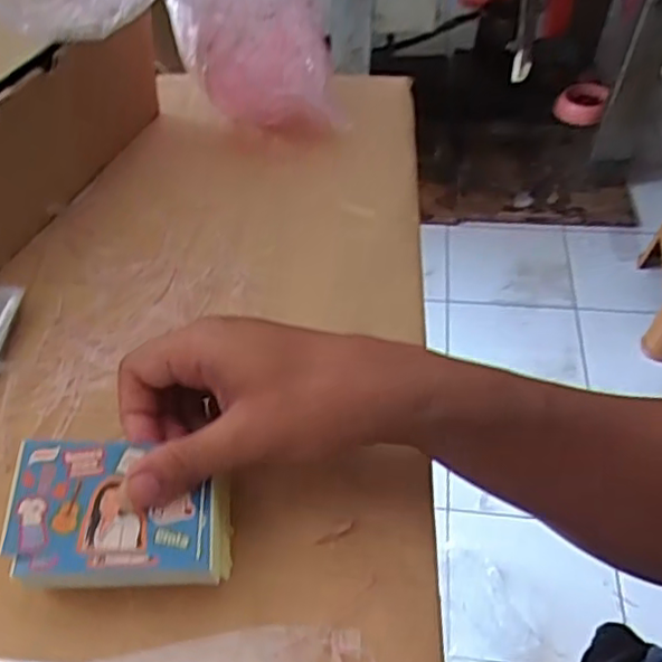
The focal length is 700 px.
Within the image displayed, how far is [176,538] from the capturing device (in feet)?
0.98

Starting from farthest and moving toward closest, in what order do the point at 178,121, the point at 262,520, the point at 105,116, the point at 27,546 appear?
the point at 178,121 > the point at 105,116 > the point at 262,520 > the point at 27,546

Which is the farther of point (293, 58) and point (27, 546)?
point (293, 58)

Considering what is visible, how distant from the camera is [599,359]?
1.78 meters

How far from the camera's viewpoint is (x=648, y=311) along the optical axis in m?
1.86

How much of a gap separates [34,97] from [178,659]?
373mm

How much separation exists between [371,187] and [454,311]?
53.49 inches

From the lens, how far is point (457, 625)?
3.933 feet

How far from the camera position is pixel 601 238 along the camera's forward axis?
2088mm

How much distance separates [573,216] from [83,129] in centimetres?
187.2

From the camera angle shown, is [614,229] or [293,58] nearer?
[293,58]

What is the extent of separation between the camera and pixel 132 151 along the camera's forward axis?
0.58 metres

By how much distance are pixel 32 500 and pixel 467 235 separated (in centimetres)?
190.6

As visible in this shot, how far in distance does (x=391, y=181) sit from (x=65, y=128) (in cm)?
24.3

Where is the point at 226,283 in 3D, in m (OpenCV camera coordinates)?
(-0.070, -0.030, 0.467)

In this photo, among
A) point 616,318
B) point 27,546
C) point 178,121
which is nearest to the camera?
point 27,546

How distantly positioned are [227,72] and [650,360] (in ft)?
4.94

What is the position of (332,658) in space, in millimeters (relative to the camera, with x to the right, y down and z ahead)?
(1, 145, 293)

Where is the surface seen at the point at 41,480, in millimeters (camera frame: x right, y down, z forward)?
(-138, 70, 312)

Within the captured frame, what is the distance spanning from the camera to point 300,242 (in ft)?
1.69

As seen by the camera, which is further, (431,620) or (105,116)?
(105,116)

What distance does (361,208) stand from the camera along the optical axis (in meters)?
0.53

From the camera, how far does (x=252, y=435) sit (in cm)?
30.2
